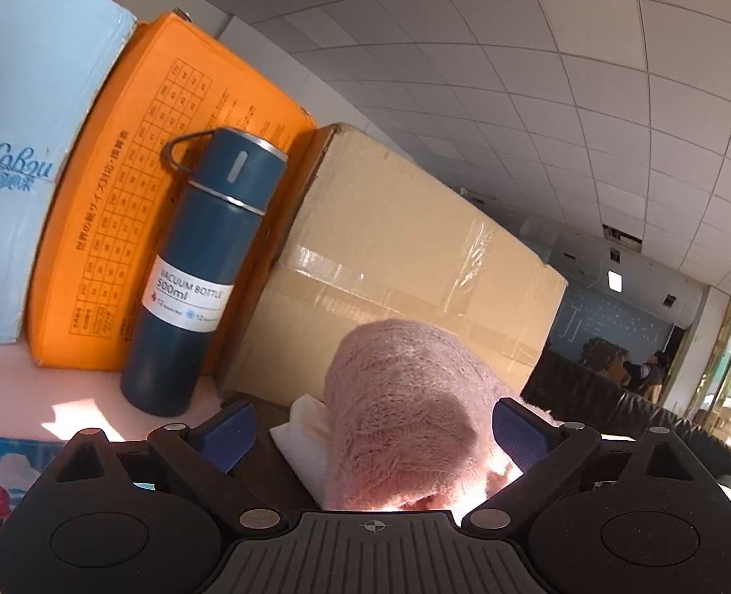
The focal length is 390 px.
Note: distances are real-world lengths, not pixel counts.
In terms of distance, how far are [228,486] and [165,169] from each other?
0.280 m

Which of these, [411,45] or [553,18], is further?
[411,45]

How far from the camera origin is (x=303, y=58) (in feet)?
12.333

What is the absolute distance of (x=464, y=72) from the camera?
9.220ft

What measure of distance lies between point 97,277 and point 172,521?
10.89 inches

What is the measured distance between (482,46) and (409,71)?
3.268 feet

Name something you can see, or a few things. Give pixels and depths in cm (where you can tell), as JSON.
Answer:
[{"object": "orange box", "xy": [164, 182], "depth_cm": 27.8}, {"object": "fuzzy pink knit sweater", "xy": [402, 409]}, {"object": "pale blue box", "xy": [11, 156]}, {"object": "taped cardboard box", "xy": [406, 273], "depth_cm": 40.1}, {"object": "blue vacuum bottle", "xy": [200, 273], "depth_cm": 26.6}]

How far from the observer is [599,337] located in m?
5.175

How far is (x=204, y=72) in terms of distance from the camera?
26.0 cm

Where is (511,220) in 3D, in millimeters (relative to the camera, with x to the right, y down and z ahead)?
(2238, -1191, 5690)

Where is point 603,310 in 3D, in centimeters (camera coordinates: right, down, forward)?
(366.9, 19.3, 529.4)

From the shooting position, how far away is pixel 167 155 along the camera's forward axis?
265 mm

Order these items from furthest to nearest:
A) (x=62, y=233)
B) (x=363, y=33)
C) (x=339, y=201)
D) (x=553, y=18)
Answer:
(x=363, y=33) → (x=553, y=18) → (x=339, y=201) → (x=62, y=233)

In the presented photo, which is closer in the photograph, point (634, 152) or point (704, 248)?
point (634, 152)

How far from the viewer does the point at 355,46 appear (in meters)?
3.109

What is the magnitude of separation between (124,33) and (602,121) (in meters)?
3.170

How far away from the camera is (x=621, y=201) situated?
3386mm

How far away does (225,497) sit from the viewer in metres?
0.066
